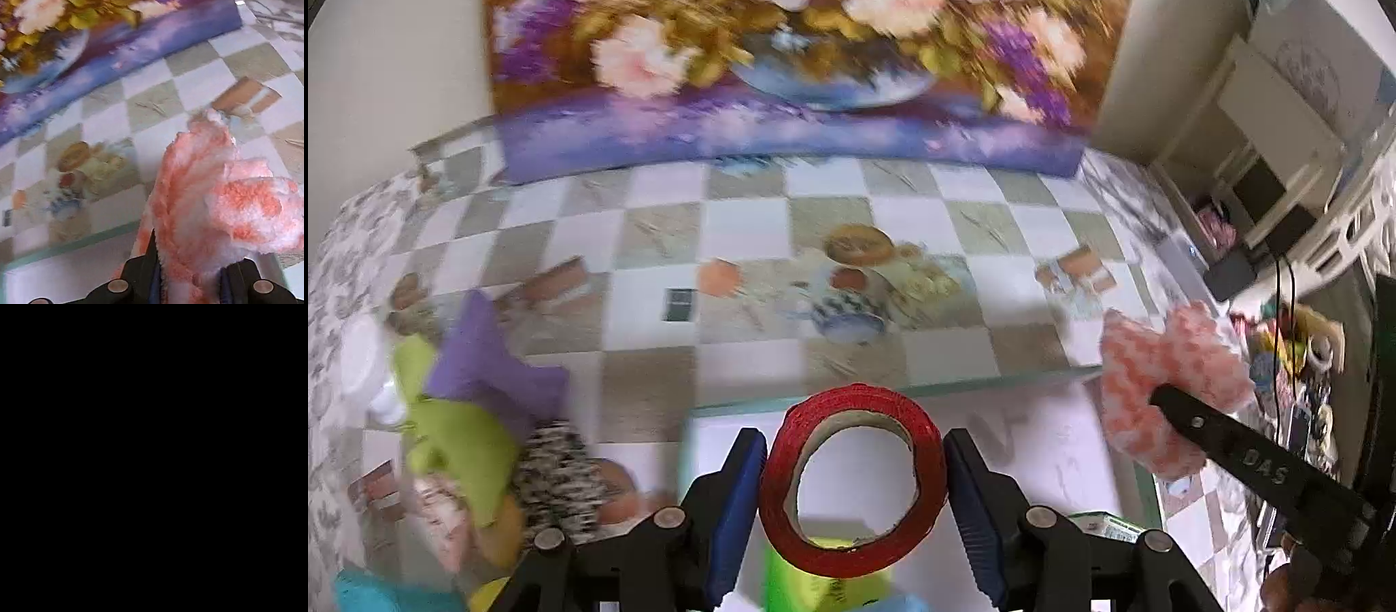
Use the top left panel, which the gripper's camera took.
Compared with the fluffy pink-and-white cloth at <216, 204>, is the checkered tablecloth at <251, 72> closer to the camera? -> No.
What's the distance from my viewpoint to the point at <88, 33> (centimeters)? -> Depth: 31.8 cm.
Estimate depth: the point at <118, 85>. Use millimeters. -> 355 mm or so.
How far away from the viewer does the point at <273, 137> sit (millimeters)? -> It's 231 mm away.
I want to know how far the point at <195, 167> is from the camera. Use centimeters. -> Somewhere near 10.3 cm.
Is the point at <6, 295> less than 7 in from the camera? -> No.
